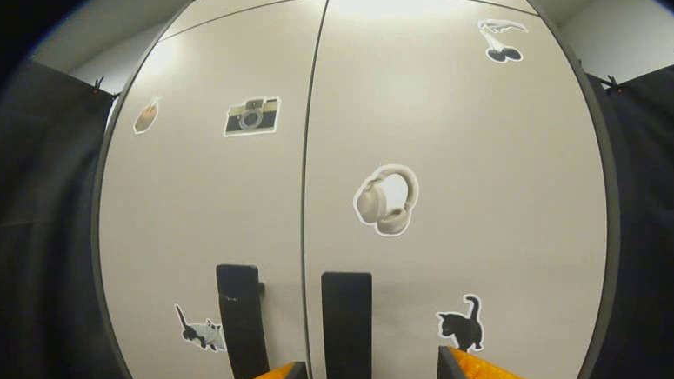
The spot at (597, 168) is how far from the camera, in centimetres?
approx. 17.8 cm

Report the point-to-point distance between the spot at (597, 168) and the spot at (346, 50). Use centimetres.
approx. 26.5 cm

how far away is the spot at (261, 144) from the camera in this shot
Use centimetres.
approx. 22.5 cm

What's the range from the camera to the spot at (350, 226), in centimetres?
approx. 20.1 cm

How far is the spot at (350, 226) from the spot at (261, 144), in centimetres?
approx. 10.6 cm

Please give distance of the spot at (196, 182) from the spot at (435, 114). Use centimetres.
approx. 21.0 cm

How much distance separates the camera from the spot at (349, 186), in centimetres?
approx. 20.7 cm

